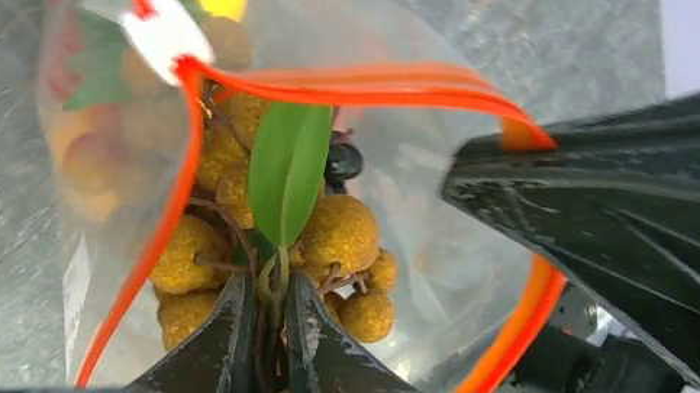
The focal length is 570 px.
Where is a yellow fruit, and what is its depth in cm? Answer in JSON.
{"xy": [178, 273], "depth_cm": 17.1}
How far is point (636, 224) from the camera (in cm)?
11.5
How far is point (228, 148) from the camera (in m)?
0.169
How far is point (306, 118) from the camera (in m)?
0.143
